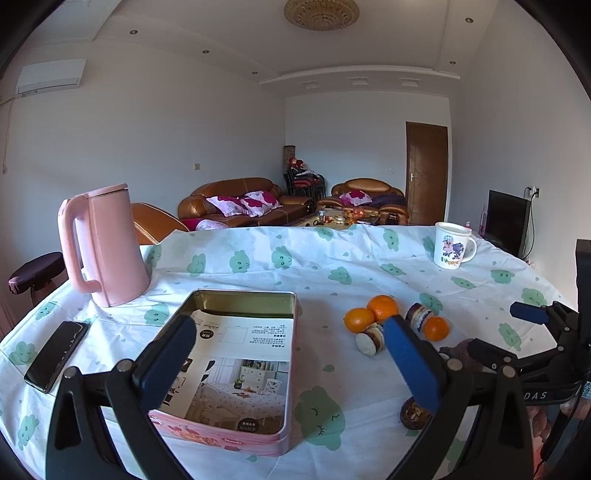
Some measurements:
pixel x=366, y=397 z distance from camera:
18 centimeters
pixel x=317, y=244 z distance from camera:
52 centimeters
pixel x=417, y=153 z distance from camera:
353 centimeters
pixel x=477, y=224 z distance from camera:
231 centimeters
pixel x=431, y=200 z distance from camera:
368 centimeters
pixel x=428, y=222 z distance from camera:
382 centimeters
